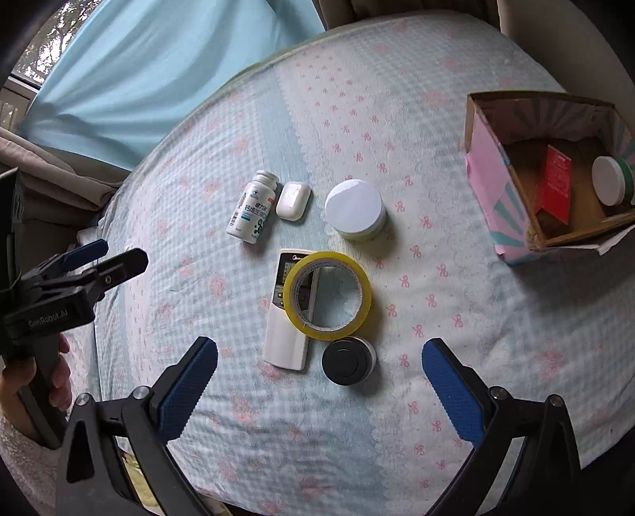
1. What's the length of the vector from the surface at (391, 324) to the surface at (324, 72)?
approx. 48.5 cm
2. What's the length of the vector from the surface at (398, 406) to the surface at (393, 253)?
approx. 18.5 cm
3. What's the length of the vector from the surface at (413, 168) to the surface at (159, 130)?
approx. 107.2 cm
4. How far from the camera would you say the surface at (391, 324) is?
approx. 27.2 cm
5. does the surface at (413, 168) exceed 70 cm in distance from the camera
no
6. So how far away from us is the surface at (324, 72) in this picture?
approx. 37.4 cm
